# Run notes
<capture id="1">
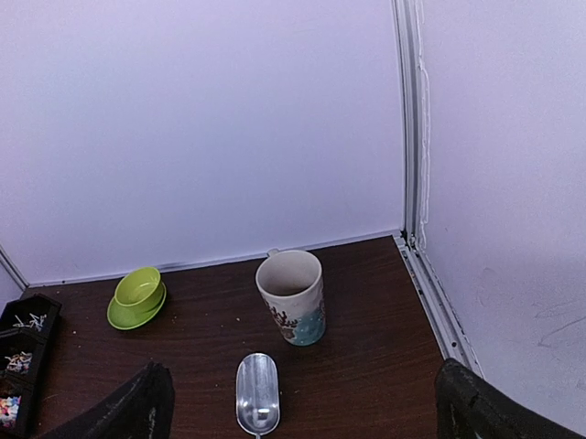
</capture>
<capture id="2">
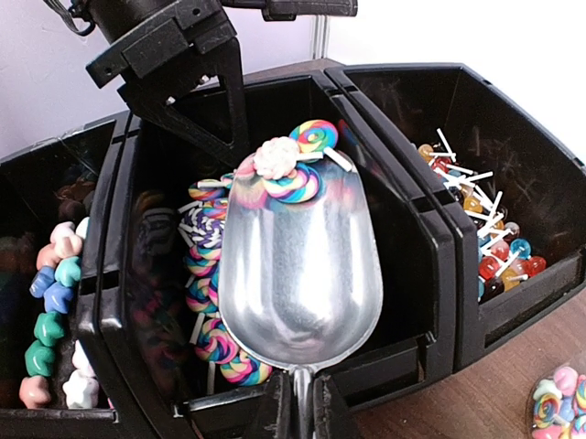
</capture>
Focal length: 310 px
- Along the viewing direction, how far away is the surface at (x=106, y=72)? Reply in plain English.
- Along the camera's viewing axis, the surface at (x=106, y=72) is 10.6cm out.
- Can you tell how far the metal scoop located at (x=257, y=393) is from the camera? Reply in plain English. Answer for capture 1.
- The camera sees the metal scoop located at (x=257, y=393) at a depth of 37.6cm.
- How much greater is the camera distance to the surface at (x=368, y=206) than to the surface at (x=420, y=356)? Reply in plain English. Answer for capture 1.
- The difference in camera distance, the surface at (x=368, y=206) minus the surface at (x=420, y=356), is 22.5cm.
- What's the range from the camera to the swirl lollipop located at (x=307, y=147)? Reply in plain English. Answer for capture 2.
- From the lens, the swirl lollipop located at (x=307, y=147) is about 14.2cm away.
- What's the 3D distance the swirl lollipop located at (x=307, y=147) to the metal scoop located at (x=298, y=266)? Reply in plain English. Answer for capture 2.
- Taking depth into account, the swirl lollipop located at (x=307, y=147) and the metal scoop located at (x=298, y=266) are 5.7cm apart.
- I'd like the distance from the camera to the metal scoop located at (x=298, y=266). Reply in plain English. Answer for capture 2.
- Relative to the camera, the metal scoop located at (x=298, y=266) sits at a depth of 11.6cm.
